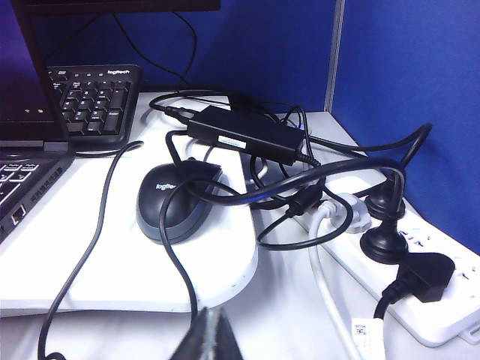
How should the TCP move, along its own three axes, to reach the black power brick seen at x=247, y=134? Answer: right 0.7 centimetres, down 7.9 centimetres, forward 29.8 centimetres
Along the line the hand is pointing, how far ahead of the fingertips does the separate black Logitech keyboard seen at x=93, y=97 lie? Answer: ~35.7 centimetres
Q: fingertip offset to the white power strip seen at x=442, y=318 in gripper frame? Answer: right 14.9 centimetres, down 13.1 centimetres, forward 9.7 centimetres
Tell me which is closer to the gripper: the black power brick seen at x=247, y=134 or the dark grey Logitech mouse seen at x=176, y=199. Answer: the dark grey Logitech mouse
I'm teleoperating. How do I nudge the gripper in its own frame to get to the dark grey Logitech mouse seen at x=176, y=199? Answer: left 4.5 centimetres, down 6.5 centimetres, forward 14.7 centimetres
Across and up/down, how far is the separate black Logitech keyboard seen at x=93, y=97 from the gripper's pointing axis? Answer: left 19.0 centimetres, down 5.8 centimetres
